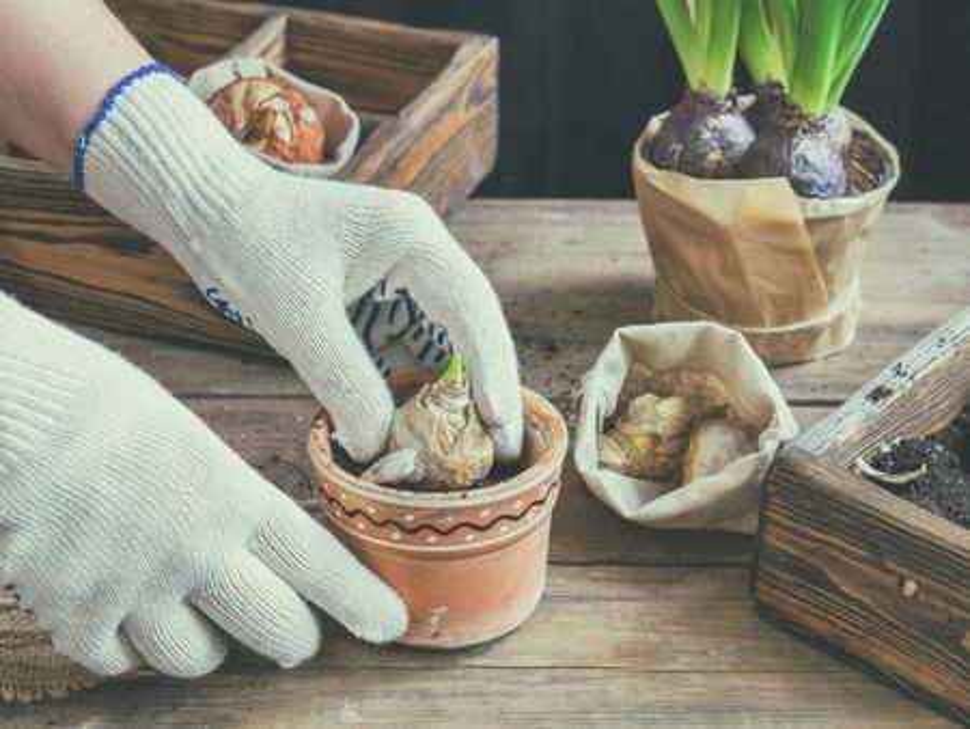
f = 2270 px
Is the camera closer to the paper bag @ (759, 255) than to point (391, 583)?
No.

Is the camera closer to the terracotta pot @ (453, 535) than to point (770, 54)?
Yes.

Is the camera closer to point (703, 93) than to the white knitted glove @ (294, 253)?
No.

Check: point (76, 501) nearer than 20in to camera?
No.

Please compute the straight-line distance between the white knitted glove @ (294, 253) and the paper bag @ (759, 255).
It's about 9.8in.

